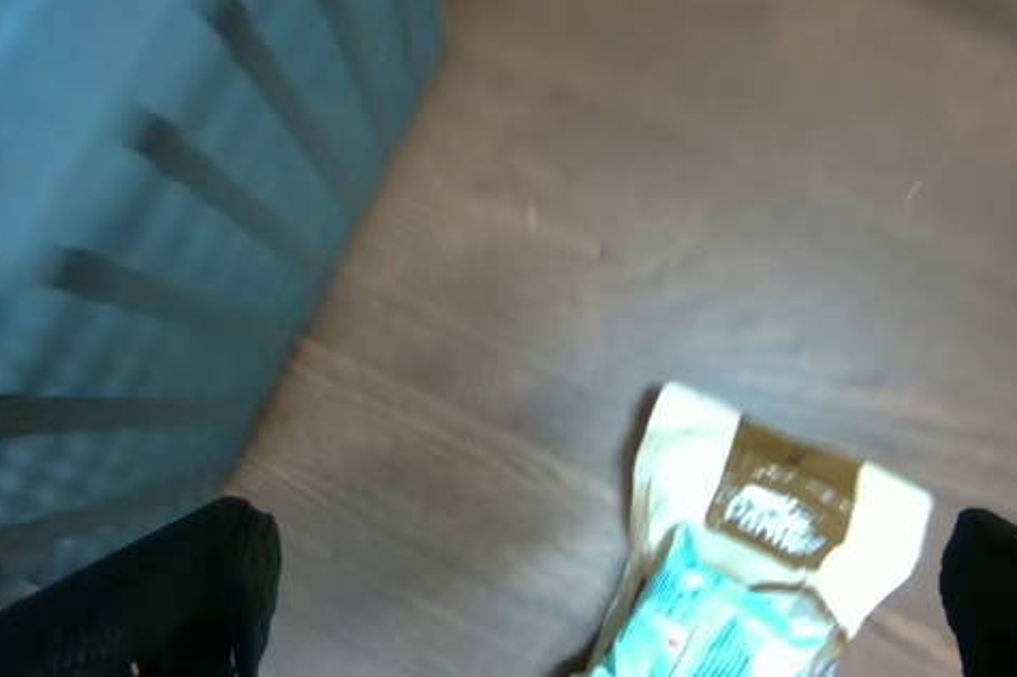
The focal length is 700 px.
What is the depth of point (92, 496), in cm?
21.3
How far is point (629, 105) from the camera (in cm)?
43.4
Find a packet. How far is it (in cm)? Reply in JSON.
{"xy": [778, 526], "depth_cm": 35.0}
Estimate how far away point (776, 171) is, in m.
0.434
